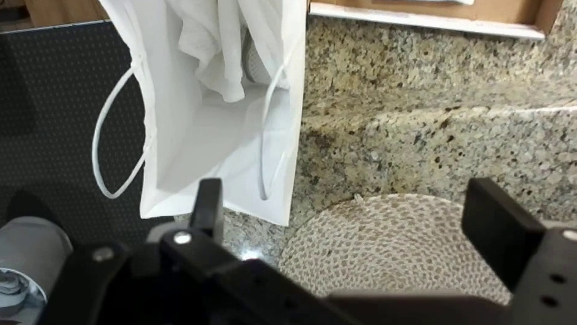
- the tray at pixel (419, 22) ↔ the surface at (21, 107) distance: 148.1 cm
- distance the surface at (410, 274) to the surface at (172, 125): 46.6 cm
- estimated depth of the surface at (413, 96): 65.7 cm
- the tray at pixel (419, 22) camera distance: 61.0 cm
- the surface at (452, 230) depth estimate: 67.1 cm
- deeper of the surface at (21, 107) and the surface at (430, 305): the surface at (21, 107)
